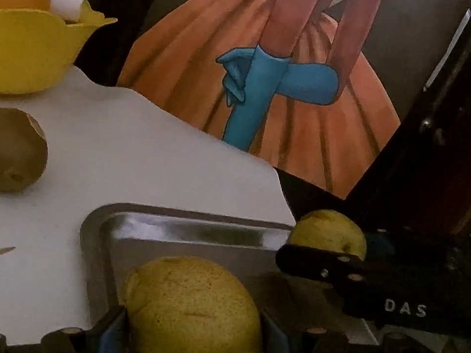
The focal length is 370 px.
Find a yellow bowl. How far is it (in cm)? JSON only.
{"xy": [2, 43], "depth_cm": 25.0}
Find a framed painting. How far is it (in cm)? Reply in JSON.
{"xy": [289, 47], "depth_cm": 62.6}
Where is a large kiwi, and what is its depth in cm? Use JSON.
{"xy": [7, 148], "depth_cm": 19.7}
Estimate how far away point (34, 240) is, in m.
0.20
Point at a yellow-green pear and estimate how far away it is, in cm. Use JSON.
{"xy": [192, 321], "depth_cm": 12.5}
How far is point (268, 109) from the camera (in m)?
0.70
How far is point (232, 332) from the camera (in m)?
0.12
